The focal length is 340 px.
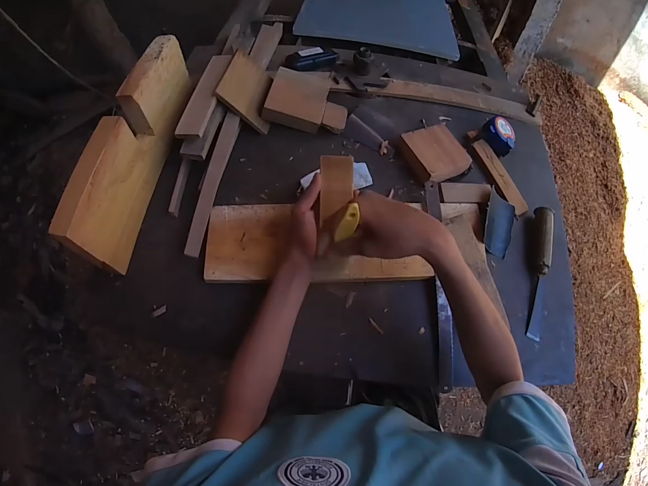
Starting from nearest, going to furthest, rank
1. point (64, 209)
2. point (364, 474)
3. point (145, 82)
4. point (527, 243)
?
1. point (364, 474)
2. point (64, 209)
3. point (145, 82)
4. point (527, 243)

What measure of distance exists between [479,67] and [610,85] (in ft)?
5.146

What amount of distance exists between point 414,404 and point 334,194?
308mm

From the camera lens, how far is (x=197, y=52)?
2.213ft

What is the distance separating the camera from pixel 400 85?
2.008 ft

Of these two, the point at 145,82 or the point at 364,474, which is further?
the point at 145,82

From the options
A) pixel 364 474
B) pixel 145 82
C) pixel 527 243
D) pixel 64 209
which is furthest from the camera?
pixel 527 243

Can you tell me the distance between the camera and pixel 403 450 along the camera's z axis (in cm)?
24.7

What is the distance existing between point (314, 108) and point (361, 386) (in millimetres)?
445

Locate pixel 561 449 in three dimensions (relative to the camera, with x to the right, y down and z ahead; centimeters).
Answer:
(19.5, 16.6, 18.8)

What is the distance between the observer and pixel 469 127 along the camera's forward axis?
1.924 feet

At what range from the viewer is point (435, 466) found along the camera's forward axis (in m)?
0.210

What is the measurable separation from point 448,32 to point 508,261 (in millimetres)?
629

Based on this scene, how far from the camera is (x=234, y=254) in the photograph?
18.07 inches

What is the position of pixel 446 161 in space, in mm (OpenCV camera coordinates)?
(198, -132, 518)

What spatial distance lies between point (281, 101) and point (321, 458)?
0.517 metres

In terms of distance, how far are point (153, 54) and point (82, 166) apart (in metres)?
0.224

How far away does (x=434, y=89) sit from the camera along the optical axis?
0.618 m

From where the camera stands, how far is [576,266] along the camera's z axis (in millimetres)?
1176

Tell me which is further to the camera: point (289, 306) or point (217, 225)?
point (217, 225)

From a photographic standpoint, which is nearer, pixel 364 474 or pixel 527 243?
pixel 364 474

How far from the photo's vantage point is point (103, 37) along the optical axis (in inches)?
37.32

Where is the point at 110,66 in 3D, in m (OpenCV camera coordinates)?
(-0.877, -0.735, 1.073)
